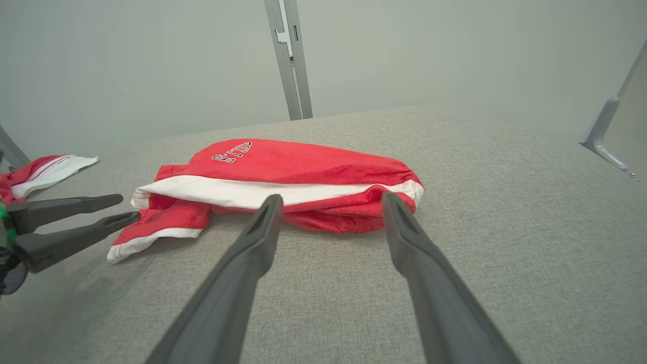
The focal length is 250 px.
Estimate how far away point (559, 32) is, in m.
0.664
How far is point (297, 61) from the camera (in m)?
0.704
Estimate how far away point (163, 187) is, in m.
0.250
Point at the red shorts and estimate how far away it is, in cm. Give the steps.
Pixel: (304, 164)
Edge pixels: (132, 205), (414, 171)
Span in the image = sqrt((414 - 132)**2 + (205 - 171)**2) = 284 px
Actual span ~ 28.7 cm
Depth = focal length * actual span / span in the image = 250 * 28.7 / 284 = 25.3 cm
